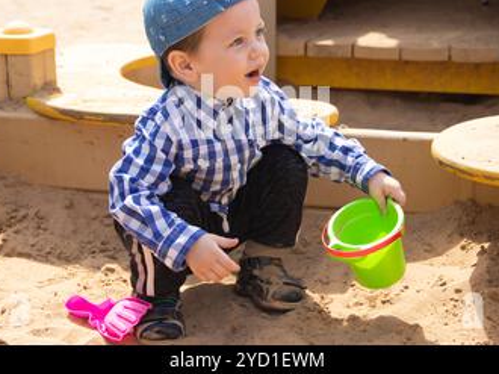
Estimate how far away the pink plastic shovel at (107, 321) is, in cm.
247.2
